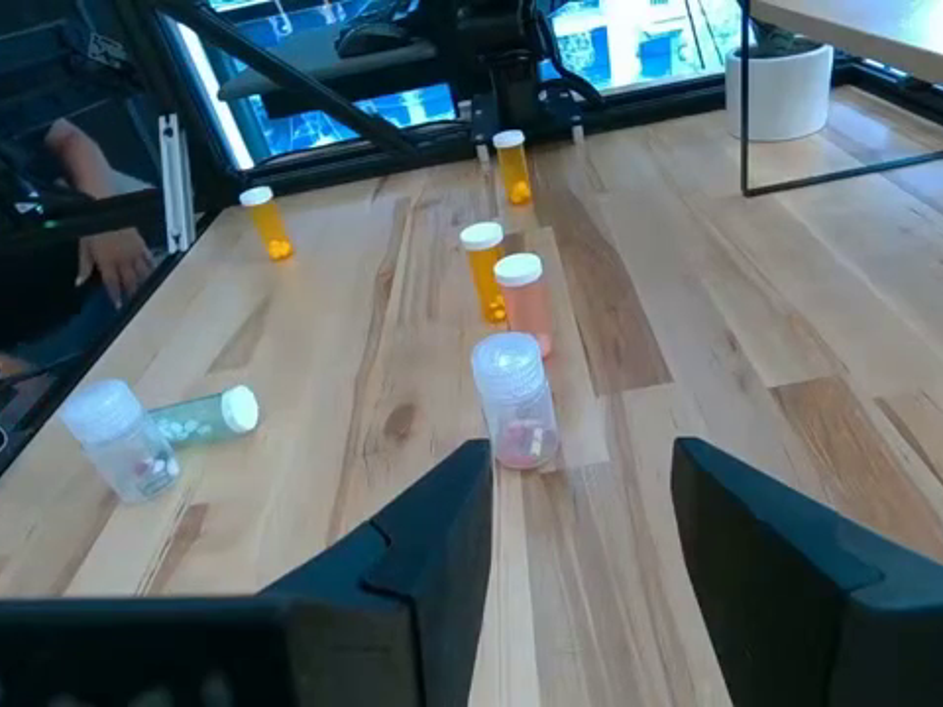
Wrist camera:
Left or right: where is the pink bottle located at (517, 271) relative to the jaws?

left

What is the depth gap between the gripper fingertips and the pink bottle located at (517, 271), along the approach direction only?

244 millimeters

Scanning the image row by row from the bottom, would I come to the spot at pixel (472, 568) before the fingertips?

yes

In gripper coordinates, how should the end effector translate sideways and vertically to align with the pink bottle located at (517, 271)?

20 millimeters to the left, then 23 millimeters down

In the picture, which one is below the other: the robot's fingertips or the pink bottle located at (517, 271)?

the robot's fingertips

